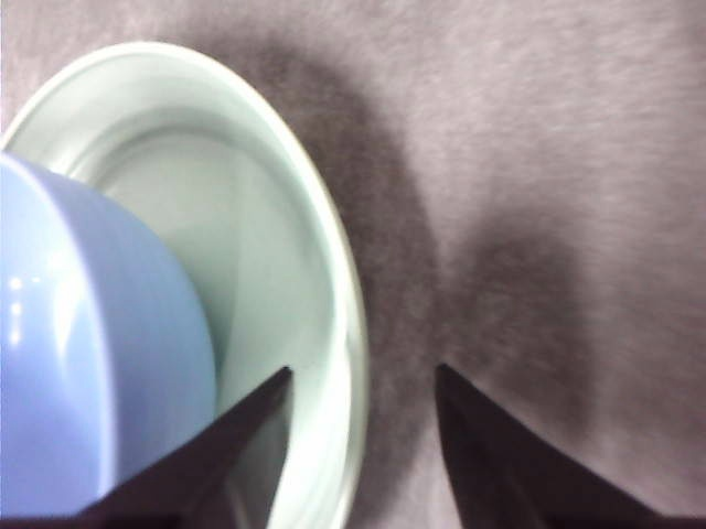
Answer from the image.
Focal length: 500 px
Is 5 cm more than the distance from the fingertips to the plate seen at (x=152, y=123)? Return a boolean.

False

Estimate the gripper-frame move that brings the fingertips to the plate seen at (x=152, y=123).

Left: 7.7 cm, up: 5.4 cm, forward: 8.5 cm

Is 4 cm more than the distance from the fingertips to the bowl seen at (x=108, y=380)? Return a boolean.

False

